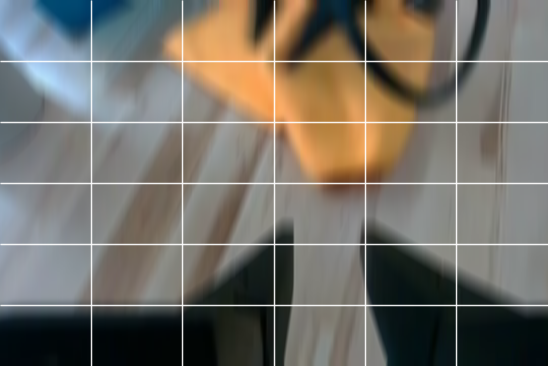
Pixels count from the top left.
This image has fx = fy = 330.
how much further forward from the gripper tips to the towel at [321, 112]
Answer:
0.151 m
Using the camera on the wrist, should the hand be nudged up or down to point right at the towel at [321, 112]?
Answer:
Up
